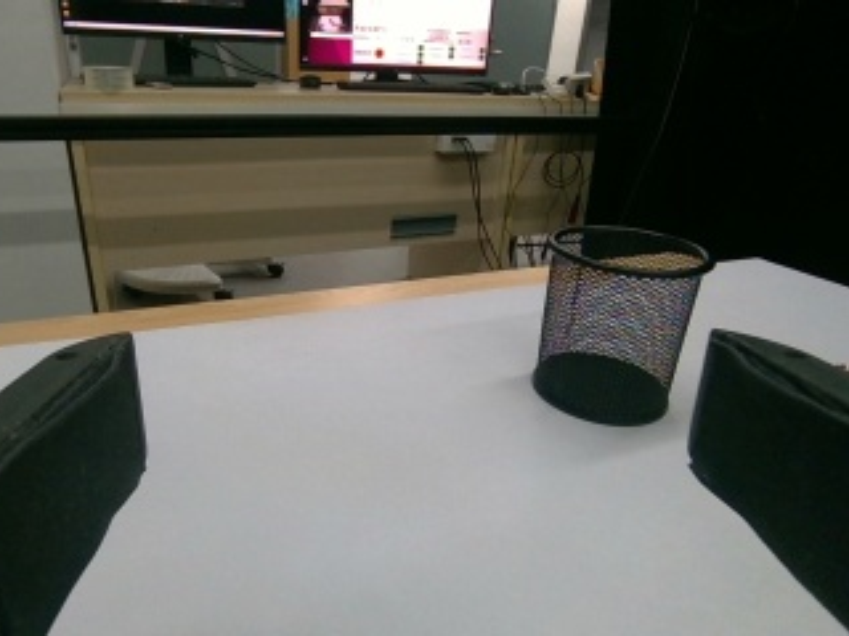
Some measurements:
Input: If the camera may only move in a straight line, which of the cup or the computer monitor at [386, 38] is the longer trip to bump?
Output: the computer monitor
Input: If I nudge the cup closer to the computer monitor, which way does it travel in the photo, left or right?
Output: left
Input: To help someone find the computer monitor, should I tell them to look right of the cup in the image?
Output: no
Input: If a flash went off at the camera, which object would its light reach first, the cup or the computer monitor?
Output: the cup
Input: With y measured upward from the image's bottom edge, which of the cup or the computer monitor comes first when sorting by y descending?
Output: the computer monitor
